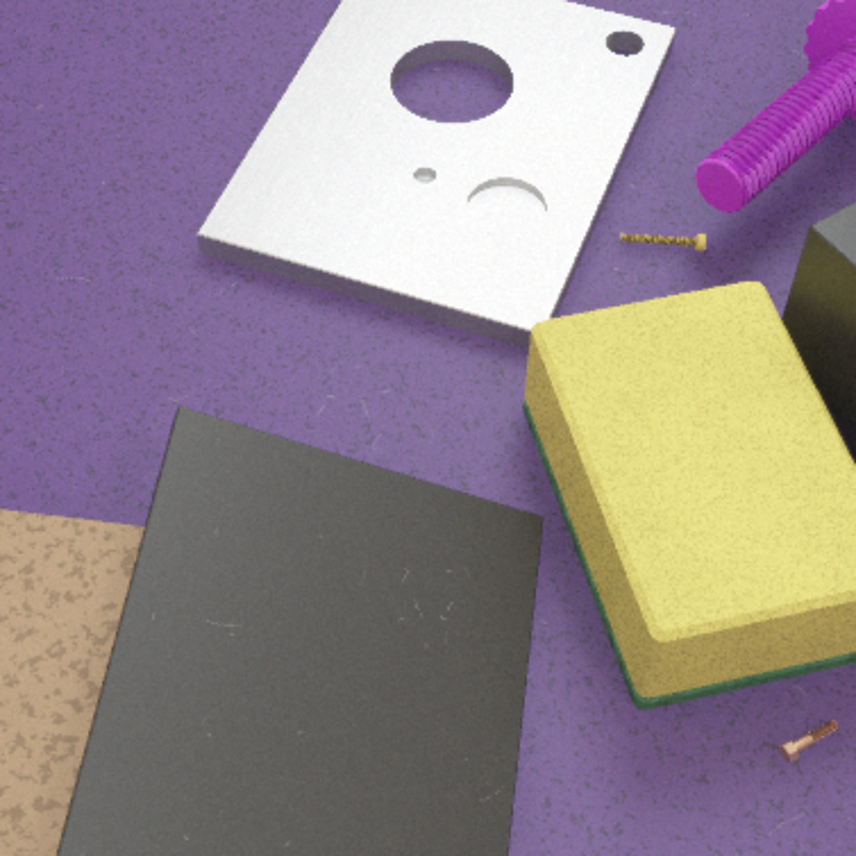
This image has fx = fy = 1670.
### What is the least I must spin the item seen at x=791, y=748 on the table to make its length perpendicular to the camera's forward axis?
33 deg

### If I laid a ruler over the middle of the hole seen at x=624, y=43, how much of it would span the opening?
14 millimeters

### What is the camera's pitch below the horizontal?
53 deg

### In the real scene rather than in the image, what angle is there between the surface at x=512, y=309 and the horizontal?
1 deg

